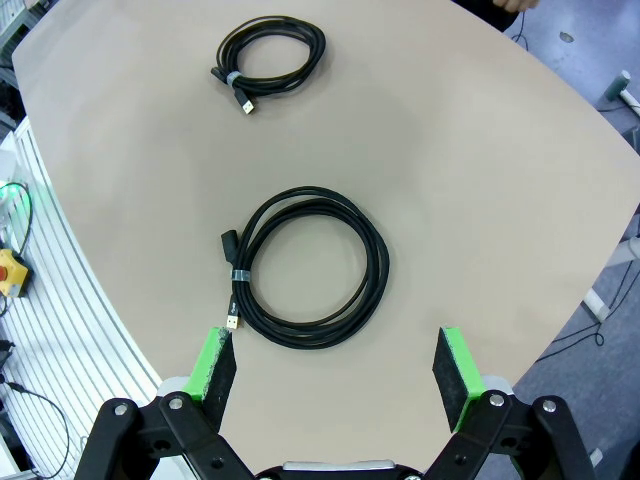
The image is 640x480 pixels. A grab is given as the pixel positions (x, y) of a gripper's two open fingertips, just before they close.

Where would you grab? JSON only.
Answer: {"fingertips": [[222, 271], [269, 259]]}

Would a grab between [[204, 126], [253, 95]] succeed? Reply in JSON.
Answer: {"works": false, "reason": "finger_hits_object"}

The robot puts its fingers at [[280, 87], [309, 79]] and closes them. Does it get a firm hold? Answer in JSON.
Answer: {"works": false, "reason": "too_narrow"}

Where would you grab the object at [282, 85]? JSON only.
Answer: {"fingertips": [[207, 80], [245, 62]]}

